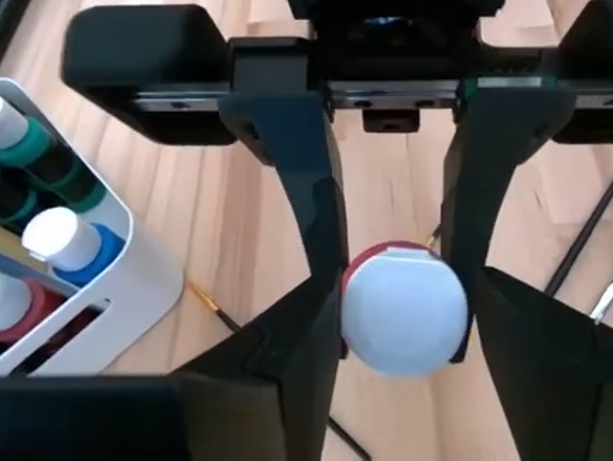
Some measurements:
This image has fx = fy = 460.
From the fingertips, how far forward (along the gripper axis) is the white cap at (62, 241), in mm? Use a full sentence.
In the gripper's forward direction, the gap from the tips to the white cap at (62, 241) measures 102 millimeters.
Based on this wrist cam shot, is the white cap at (62, 241) left of where the TCP is now? Return a boolean.
true
